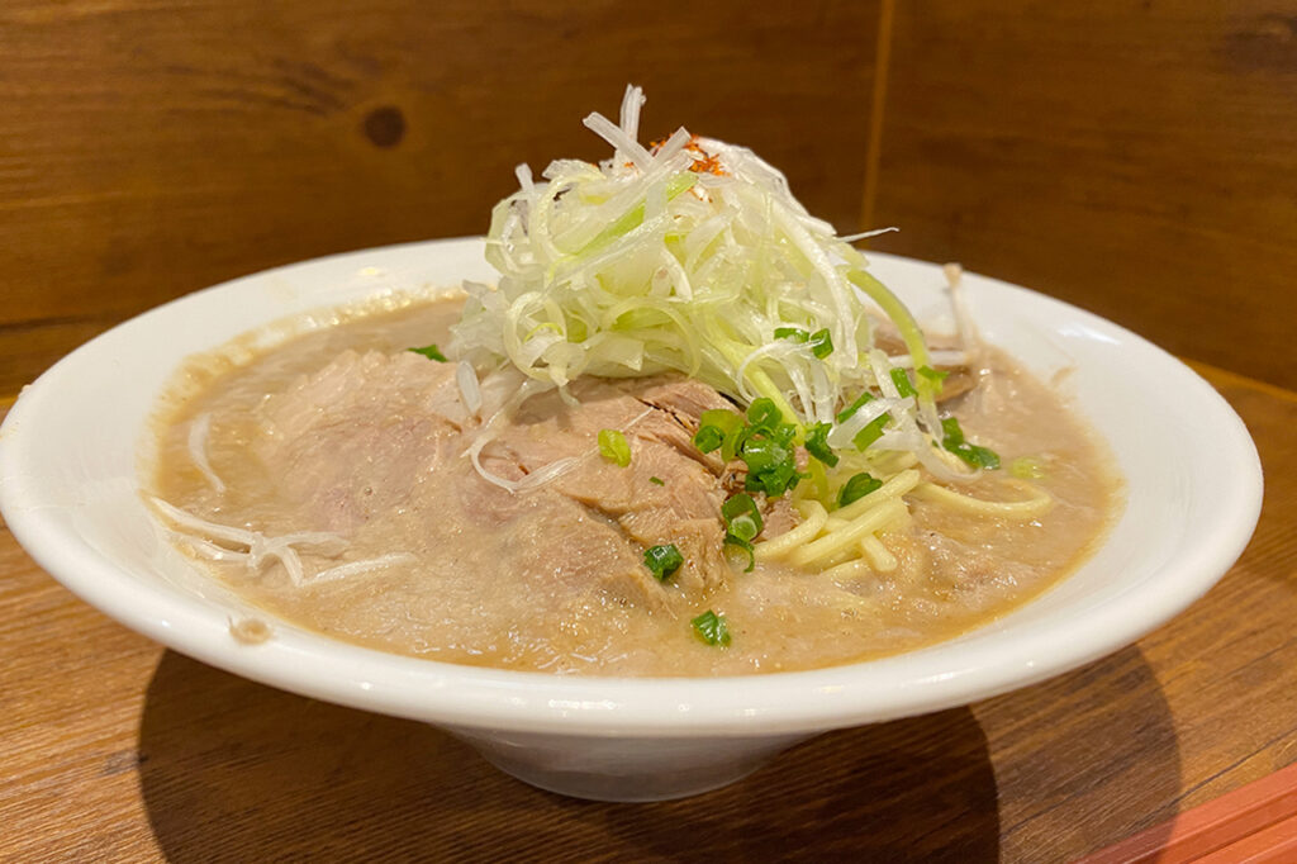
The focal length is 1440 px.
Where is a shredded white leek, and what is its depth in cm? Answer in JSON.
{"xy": [688, 285], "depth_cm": 30.9}
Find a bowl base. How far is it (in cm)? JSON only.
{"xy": [625, 763], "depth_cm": 26.2}
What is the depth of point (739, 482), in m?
0.294
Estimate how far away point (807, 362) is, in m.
0.312
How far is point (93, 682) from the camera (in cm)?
31.0
